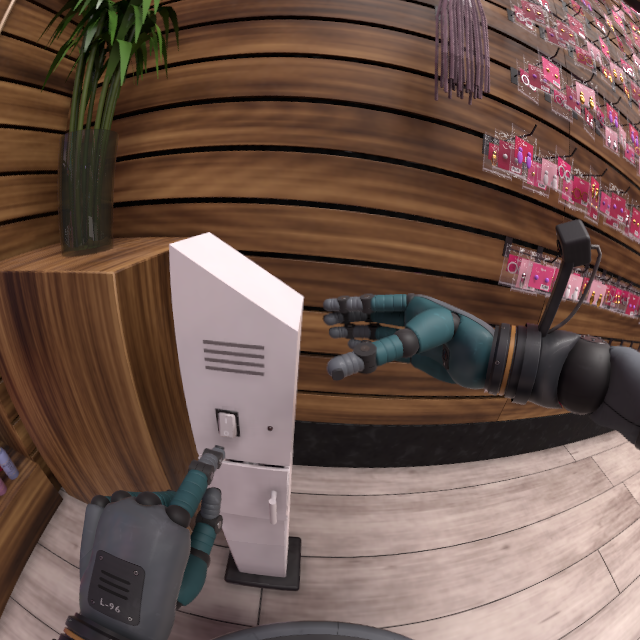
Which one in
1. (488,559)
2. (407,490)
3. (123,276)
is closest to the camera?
(123,276)

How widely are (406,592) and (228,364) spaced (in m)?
0.65

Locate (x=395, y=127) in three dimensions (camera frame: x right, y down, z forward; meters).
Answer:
(0.143, -0.366, 0.451)

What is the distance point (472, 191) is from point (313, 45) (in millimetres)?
438

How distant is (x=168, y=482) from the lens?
391 millimetres

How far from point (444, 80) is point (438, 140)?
15.5 centimetres

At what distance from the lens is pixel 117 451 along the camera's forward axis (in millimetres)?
366

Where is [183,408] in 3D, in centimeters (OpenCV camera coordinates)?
(-25.1, 16.3, 47.4)

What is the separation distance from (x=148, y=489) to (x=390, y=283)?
62.5cm

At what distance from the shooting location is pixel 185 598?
3.91 inches

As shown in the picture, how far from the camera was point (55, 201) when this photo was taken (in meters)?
0.46

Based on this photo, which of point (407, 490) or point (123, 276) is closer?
point (123, 276)

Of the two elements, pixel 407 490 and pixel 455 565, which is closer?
pixel 455 565

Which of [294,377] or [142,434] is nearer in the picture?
[294,377]

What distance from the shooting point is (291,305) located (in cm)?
24.9

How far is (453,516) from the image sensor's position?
23.81 inches

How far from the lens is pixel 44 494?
15.27 inches

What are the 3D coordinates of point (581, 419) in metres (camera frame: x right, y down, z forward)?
(1.039, 0.395, 0.763)

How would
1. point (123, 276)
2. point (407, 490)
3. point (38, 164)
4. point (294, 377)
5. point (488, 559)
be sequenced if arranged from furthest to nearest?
point (407, 490)
point (488, 559)
point (38, 164)
point (123, 276)
point (294, 377)

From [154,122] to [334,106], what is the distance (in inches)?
14.61

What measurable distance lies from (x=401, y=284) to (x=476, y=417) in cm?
47.9

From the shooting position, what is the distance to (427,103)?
0.43 metres

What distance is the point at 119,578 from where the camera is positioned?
3.24 inches
